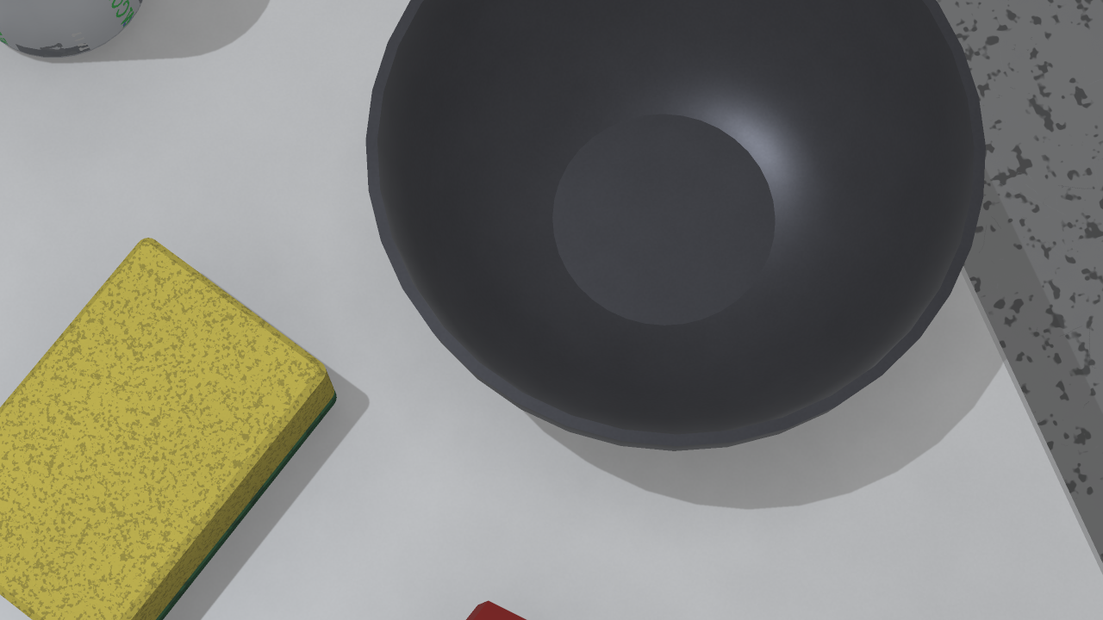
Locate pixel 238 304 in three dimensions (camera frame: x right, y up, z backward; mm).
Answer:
(-84, 2, -576)

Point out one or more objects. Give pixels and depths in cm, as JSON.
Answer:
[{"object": "bowl", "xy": [676, 201], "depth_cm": 61.3}]

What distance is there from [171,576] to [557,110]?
0.172m

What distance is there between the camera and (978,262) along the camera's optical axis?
1.375 metres

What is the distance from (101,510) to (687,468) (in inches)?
6.28

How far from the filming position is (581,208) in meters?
0.612

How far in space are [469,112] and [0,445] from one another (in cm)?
15.7

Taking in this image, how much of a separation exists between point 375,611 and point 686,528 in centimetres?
8.8

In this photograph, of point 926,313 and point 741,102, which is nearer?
point 926,313

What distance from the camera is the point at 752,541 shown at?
23.21 inches

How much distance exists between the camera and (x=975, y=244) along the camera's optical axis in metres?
1.378

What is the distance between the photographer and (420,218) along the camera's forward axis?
580 millimetres

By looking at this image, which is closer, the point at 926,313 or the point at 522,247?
the point at 926,313

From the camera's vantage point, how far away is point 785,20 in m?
0.606

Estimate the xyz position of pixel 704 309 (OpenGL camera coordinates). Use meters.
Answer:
(0.043, 0.000, -0.604)

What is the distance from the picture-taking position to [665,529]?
591 millimetres

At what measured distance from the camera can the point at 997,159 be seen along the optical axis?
1.394 m
